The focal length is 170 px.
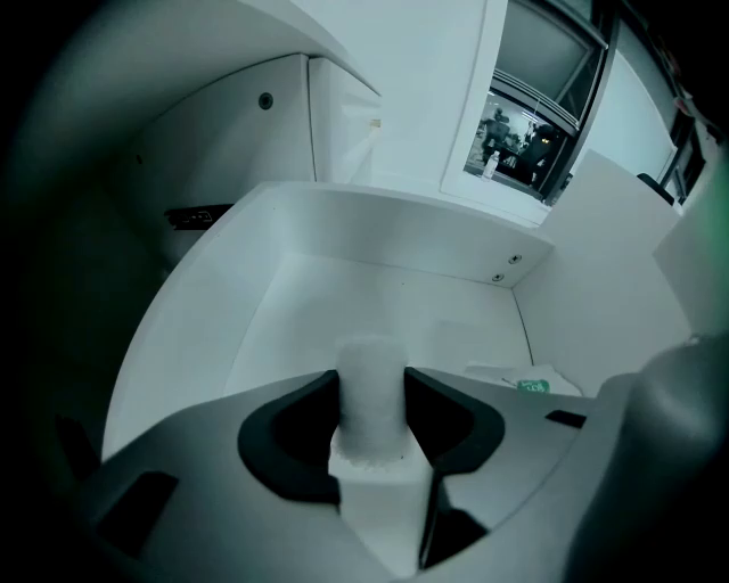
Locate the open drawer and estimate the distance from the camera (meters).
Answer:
(387,233), 0.177 meters

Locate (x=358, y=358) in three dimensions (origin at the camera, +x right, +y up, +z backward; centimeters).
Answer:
(-0.4, -3.7, -9.0)

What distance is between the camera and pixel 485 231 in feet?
0.51

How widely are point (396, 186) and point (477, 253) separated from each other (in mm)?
844

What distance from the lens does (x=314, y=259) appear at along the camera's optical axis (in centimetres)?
21.1

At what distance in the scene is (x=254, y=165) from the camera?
0.14m

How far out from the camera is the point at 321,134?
128 mm

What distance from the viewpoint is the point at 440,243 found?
175 mm

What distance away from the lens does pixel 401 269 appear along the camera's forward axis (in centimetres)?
20.8

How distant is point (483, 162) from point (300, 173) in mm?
1341

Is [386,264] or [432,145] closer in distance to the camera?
[386,264]

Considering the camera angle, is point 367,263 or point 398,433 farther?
point 367,263

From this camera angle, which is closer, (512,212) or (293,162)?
(293,162)

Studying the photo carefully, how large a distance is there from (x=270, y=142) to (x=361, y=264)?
0.16 m

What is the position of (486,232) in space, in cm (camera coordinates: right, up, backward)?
(12.8, 6.1, -15.5)

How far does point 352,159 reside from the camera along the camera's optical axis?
26.2cm

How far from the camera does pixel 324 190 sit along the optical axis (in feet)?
0.49

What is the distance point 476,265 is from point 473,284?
0.087 ft
